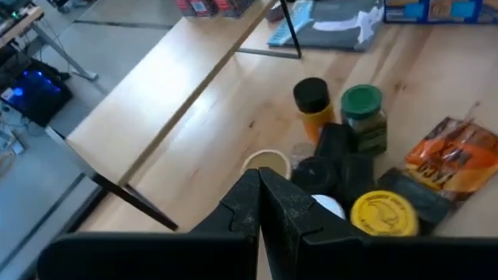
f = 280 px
[request] To tow the green-lidded jar at x=364, y=117 toward the nearer side edge of the picture, do you pull it left?
[reply] No.
[request] If this scene were split into depth-ordered layers for compositing, would the layer for the lid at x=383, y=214 sit below the layer for the orange jar at x=311, y=94?
[reply] No.
[request] If a ripple spread out evenly in all directions from the camera, which object would it pass second, the lid or the orange jar at x=311, y=94?
[reply] The orange jar.
